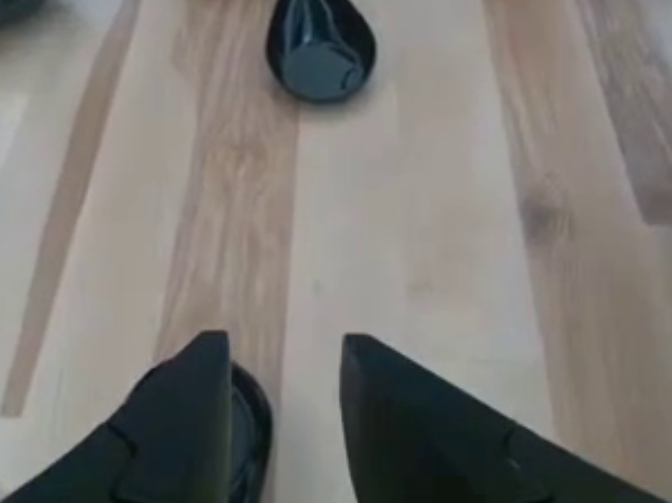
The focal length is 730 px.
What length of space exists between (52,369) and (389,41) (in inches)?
8.76

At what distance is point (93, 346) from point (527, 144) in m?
0.195

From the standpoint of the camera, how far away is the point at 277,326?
26.6cm

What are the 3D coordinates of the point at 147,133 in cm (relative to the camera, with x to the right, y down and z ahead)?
(-8.7, -5.4, 32.7)

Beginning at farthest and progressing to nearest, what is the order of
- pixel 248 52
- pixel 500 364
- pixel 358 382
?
1. pixel 248 52
2. pixel 500 364
3. pixel 358 382

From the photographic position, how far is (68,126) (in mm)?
330

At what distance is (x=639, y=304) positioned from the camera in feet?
0.896

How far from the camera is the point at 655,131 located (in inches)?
12.77

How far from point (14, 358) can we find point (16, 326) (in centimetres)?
1.4

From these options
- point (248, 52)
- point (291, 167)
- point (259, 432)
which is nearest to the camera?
point (259, 432)

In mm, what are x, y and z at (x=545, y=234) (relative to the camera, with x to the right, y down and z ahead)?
(77, -7, 292)

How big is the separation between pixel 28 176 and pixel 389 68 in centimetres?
17.5

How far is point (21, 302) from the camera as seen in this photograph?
271 millimetres

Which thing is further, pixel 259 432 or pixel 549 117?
pixel 549 117

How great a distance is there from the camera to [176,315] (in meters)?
0.268

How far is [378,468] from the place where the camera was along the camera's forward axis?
9.1 centimetres

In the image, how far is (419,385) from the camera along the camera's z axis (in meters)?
0.089

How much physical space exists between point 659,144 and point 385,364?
10.31 inches

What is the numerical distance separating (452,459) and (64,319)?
226 millimetres

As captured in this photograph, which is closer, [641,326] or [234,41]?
[641,326]

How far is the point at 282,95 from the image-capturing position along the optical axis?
341 millimetres

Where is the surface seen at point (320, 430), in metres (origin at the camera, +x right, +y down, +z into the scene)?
(-0.006, 0.058, 0.243)

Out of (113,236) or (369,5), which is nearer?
(113,236)
